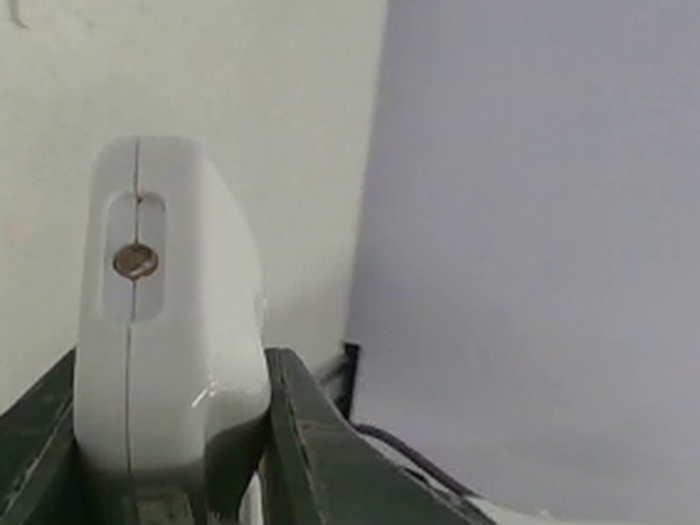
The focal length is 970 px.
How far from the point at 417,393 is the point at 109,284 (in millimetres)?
736

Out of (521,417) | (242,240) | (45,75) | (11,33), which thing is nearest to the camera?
(242,240)

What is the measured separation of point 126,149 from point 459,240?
27.75 inches

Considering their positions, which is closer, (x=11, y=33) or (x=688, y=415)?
(x=11, y=33)

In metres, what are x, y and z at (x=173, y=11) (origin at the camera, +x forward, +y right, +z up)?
(0.385, -0.071, 0.102)

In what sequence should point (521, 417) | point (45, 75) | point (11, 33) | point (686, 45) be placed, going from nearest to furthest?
point (11, 33) < point (45, 75) < point (686, 45) < point (521, 417)

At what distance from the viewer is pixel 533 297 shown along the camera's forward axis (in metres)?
0.81

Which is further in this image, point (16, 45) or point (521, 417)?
point (521, 417)

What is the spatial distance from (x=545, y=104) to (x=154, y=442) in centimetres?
72.4

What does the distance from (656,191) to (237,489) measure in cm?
70.7

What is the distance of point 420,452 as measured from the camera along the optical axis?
840mm

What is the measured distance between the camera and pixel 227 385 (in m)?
0.11

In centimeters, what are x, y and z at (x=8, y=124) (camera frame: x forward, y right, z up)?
(28.1, -10.2, 4.2)

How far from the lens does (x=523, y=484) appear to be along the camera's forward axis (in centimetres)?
82.3

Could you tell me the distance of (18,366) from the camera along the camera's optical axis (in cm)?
30.9

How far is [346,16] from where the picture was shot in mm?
654

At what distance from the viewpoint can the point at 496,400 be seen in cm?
82.2

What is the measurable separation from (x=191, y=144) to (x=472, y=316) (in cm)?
71.0

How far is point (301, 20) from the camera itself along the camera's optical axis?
555mm

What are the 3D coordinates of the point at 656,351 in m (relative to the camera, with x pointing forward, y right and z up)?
(0.792, 0.236, -0.069)

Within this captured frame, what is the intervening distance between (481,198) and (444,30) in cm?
13.9

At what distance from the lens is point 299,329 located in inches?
26.31
